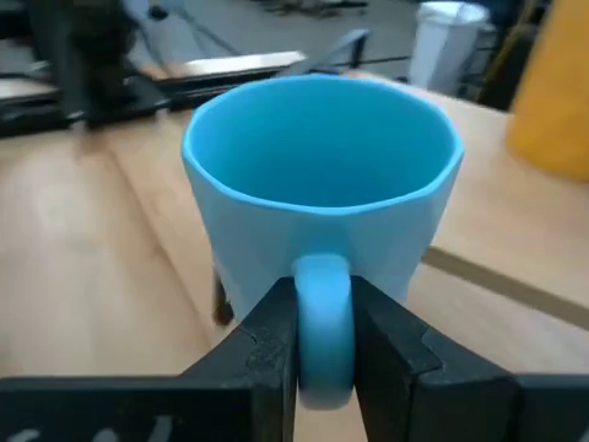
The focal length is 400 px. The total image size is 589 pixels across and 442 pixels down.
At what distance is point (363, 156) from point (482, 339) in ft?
0.781

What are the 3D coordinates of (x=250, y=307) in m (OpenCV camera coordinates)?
(-0.015, 0.029, 0.135)

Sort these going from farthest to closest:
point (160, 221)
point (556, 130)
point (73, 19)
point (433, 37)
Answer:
point (433, 37) > point (73, 19) > point (160, 221) > point (556, 130)

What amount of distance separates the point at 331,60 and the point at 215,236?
231 millimetres

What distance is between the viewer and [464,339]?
328 millimetres

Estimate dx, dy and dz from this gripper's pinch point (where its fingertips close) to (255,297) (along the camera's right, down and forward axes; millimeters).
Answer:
(-21, 6, 19)

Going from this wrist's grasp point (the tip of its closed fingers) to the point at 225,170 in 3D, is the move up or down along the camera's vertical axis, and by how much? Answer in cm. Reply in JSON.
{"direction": "up", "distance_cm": 3.9}

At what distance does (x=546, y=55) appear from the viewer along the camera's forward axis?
0.230m

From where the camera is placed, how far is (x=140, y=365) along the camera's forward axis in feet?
0.907

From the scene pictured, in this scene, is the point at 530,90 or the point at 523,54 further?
the point at 523,54

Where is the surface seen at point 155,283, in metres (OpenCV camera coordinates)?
(-0.118, 0.052, 0.333)

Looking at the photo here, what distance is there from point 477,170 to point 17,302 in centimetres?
34.6

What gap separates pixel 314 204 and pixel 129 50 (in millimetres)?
437

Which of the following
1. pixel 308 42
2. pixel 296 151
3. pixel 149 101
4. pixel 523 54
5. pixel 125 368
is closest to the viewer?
pixel 296 151

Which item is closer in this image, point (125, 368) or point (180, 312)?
point (125, 368)

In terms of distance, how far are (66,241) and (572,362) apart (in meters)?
0.444

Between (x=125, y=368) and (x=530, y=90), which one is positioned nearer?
(x=530, y=90)

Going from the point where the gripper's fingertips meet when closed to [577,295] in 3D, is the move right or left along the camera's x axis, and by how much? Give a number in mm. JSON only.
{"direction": "right", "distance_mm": 118}

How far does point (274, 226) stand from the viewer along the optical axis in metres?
0.105

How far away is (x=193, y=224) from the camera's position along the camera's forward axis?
394mm

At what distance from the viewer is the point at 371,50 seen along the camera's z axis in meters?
3.499

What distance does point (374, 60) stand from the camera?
3.308 meters

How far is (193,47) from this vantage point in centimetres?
311.1

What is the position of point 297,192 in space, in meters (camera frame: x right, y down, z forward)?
(0.001, -0.013, 0.185)

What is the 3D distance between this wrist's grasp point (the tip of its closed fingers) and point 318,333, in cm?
2.3

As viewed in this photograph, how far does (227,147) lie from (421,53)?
9.010ft

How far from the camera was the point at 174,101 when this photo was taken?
0.555 metres
